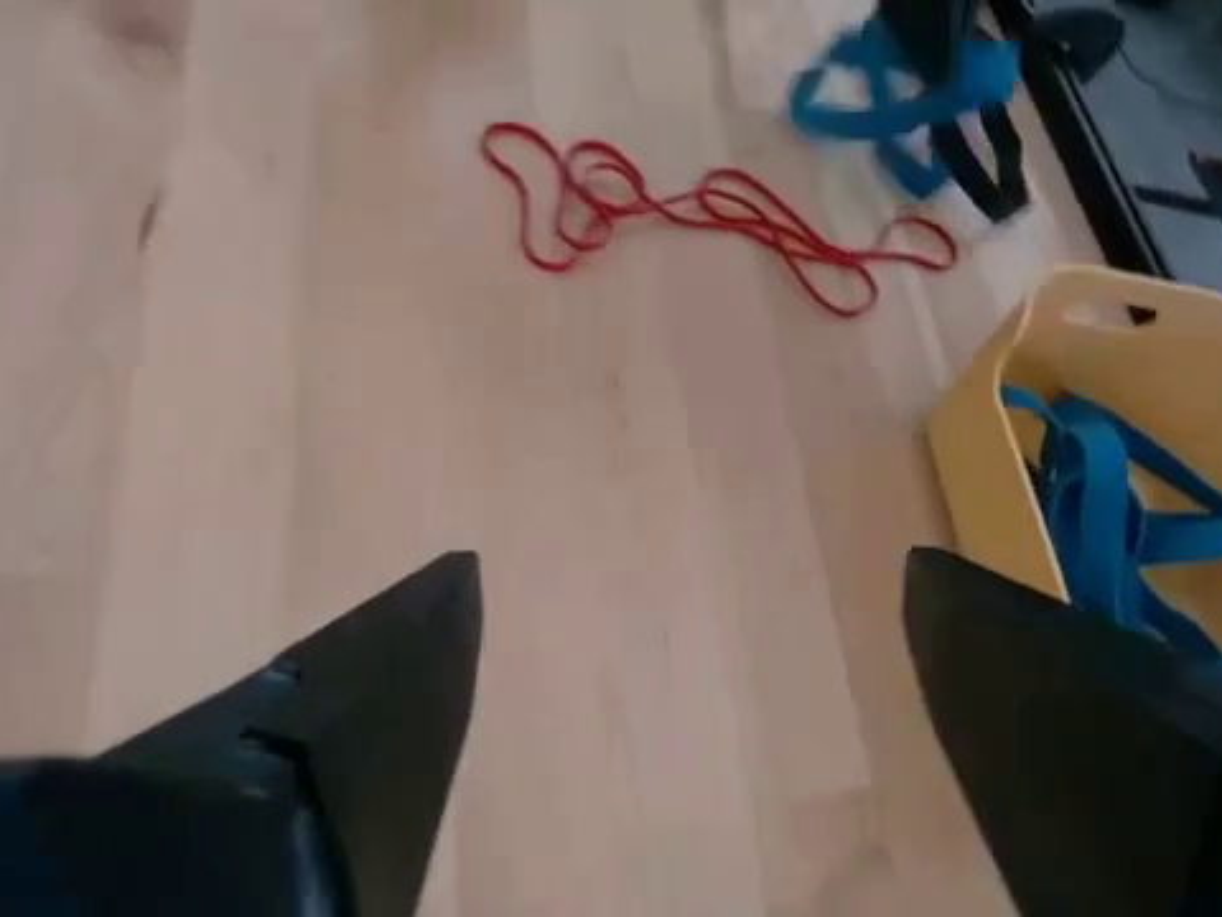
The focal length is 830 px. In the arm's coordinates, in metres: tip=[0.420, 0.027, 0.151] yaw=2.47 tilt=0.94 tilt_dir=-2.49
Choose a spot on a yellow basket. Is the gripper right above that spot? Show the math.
Yellow basket: pixel (1197, 373)
Spot straight below the gripper: (470, 779)
Offset right in the picture: about 0.291 m
Offset up in the picture: about 0.172 m
Picture right, in the arm's axes = (cos(yaw), sin(yaw)) = (cos(2.47), sin(2.47)) = (-0.783, 0.622)
Picture up, in the arm's axes = (-sin(yaw), cos(yaw)) = (-0.622, -0.783)
Move = offset right * picture right + offset up * picture up = 0.291 * (-0.783, 0.622) + 0.172 * (-0.622, -0.783) = (-0.335, 0.046) m
Goal = tip + move = (0.420, 0.027) + (-0.335, 0.046) = (0.085, 0.073) m
Distance to move = sqrt((-0.335)^2 + 0.046^2) = 0.338 m
Lined up (within 0.02 m)? 0.338 >= 0.02, so no
